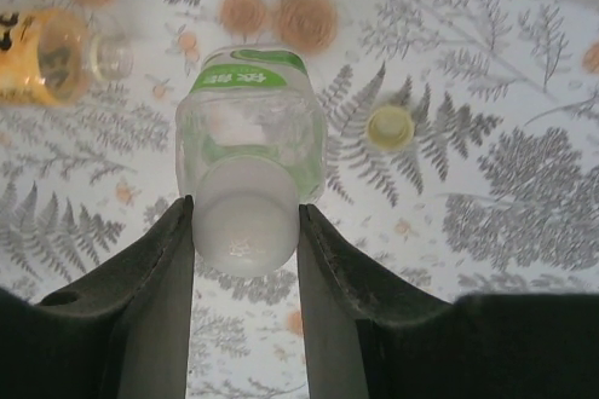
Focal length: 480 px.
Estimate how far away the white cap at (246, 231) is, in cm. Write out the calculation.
Real size ≈ 3.5 cm
Opposite edges: (246, 157), (246, 276)
Apparent size = 276 − 157 = 119 px
Distance = focal length × real size ÷ apparent size = 480 × 3.5 ÷ 119 = 14.1 cm
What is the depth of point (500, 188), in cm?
31.6
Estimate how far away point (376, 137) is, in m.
0.319
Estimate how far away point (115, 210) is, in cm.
38.4
